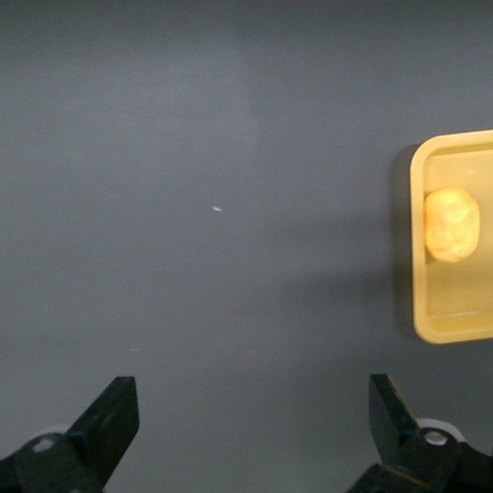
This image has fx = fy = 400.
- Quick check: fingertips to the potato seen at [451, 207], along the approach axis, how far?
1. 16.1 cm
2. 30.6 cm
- 2. 30.6 cm
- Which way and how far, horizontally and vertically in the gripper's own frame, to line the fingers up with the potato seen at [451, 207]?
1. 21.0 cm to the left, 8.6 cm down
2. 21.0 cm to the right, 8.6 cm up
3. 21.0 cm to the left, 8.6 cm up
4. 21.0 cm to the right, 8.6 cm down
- 2. 21.0 cm to the right, 8.6 cm up
